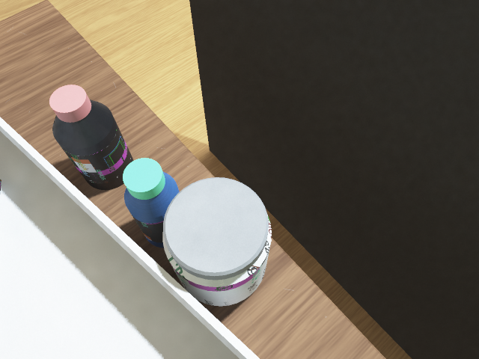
Next: the point at (324, 117) or the point at (212, 301), which is closer to the camera? Answer: The point at (212, 301), I think.
What distance is there between the point at (212, 301) and the jar at (218, 240) in millimeters? Roughly is fine. Answer: approx 78 mm
Work out how far the point at (6, 35) is from the camera's viewpoint. I need it in millimeters. Roughly is fine. Answer: The camera is 522 mm from the point at (6, 35).
Range to the bottle at (149, 197) in millimeters? Roughly is fine. Answer: Roughly 298 mm from the viewpoint.
What is the depth value of the point at (425, 225) in millimeters? Roughly is fine. Answer: The camera is 587 mm from the point at (425, 225).
